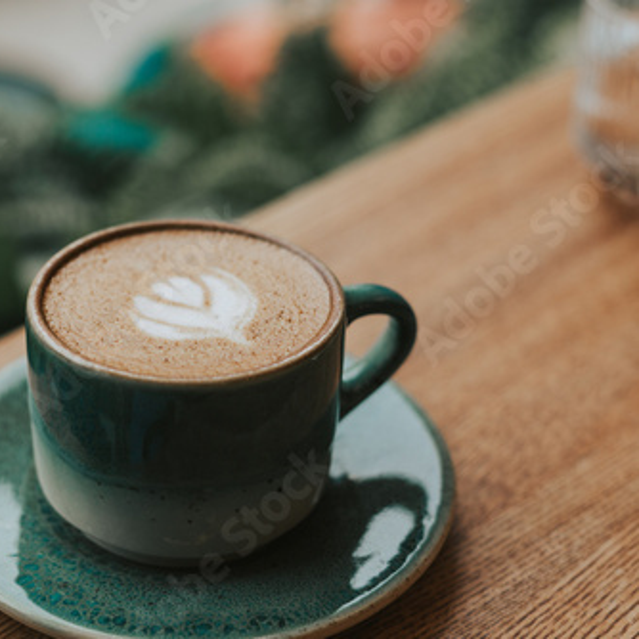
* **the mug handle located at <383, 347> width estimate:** 0.021 m
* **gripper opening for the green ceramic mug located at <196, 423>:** 0.093 m
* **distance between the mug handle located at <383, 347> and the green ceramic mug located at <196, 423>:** 0.082 m
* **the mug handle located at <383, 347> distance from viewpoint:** 0.482 m
